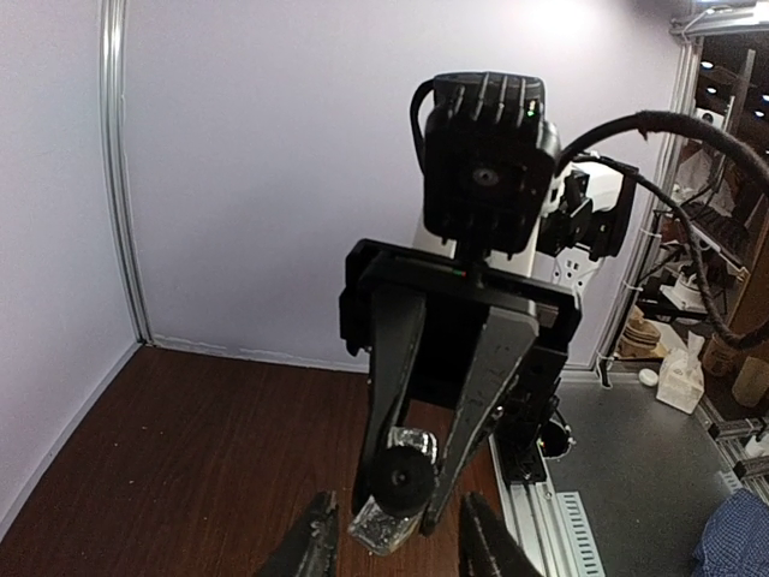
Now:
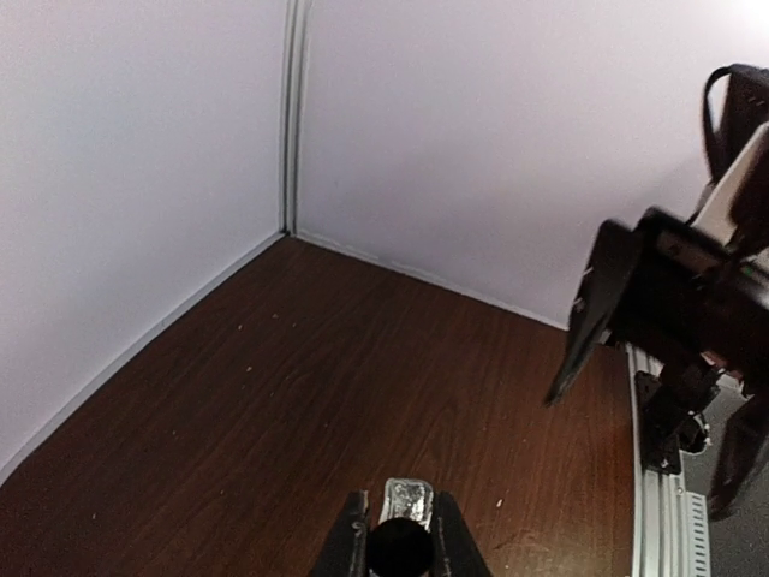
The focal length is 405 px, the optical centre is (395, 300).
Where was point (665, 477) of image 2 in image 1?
[531, 487]
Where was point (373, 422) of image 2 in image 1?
[244, 506]
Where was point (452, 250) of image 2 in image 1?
[290, 328]
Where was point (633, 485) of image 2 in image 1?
[500, 502]
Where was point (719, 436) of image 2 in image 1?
[582, 433]
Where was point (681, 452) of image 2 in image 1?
[544, 459]
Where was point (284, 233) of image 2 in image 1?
[141, 343]
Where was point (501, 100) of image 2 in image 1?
[301, 182]
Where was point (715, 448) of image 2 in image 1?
[580, 445]
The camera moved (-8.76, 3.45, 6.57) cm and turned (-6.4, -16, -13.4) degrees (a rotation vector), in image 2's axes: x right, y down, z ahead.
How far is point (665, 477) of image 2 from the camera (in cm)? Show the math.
Match in image 1: (531, 487)
Lens distortion: too large to triangulate
Depth by eye ~ 44.2 cm
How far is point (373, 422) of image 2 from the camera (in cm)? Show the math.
Match in image 1: (244, 506)
Lens distortion: too large to triangulate
Depth by eye ~ 48.0 cm
